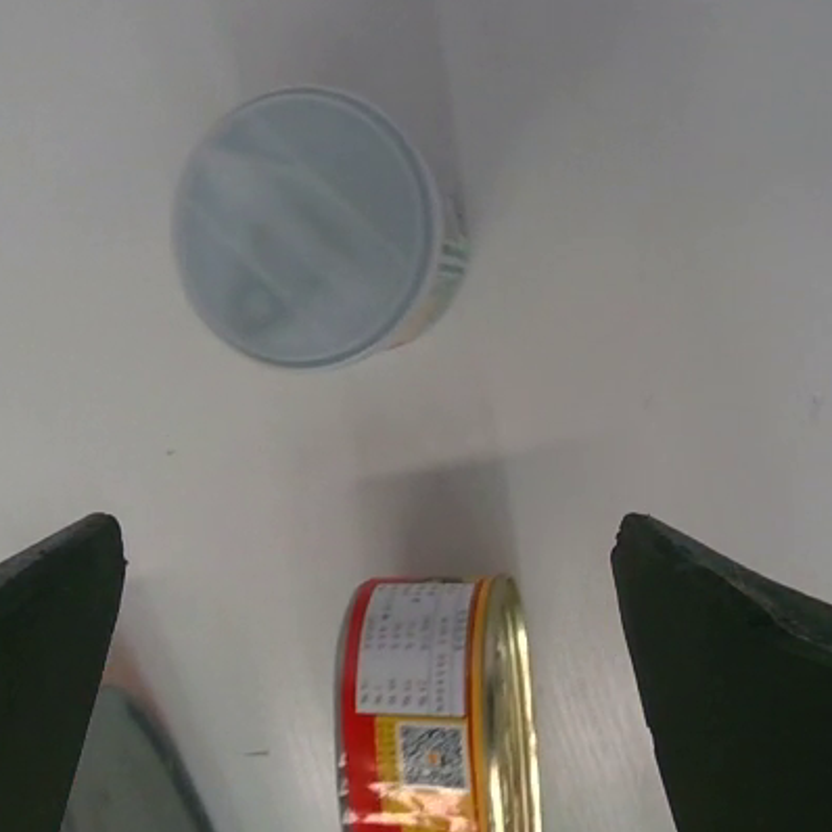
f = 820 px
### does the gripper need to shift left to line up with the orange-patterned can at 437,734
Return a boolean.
False

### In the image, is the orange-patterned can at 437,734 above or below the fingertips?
Below

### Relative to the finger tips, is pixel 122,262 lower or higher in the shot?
Higher

